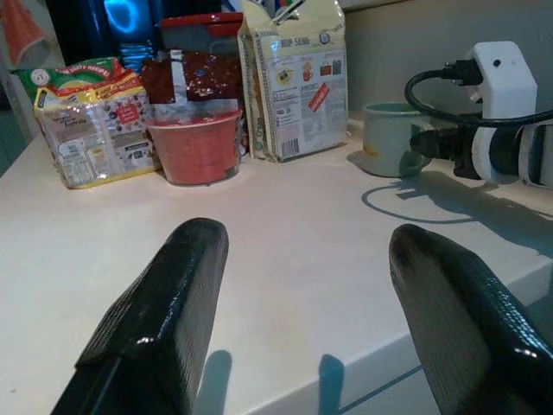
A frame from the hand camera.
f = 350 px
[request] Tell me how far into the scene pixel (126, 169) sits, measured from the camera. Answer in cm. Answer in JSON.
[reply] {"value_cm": 52.6}
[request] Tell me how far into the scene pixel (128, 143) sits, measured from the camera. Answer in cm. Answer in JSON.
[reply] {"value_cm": 51.6}
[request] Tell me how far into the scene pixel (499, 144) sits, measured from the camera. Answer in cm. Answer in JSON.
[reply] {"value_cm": 28.6}
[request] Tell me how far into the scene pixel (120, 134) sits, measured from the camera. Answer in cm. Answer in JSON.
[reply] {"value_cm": 50.6}
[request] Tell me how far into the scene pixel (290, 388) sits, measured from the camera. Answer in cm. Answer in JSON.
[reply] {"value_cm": 18.4}
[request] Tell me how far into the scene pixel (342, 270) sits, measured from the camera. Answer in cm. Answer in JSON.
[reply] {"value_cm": 27.5}
